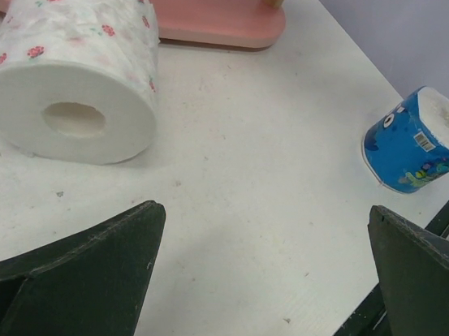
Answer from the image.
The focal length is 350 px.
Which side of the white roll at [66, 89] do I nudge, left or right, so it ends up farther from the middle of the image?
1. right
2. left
1.

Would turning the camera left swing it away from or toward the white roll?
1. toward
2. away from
1.

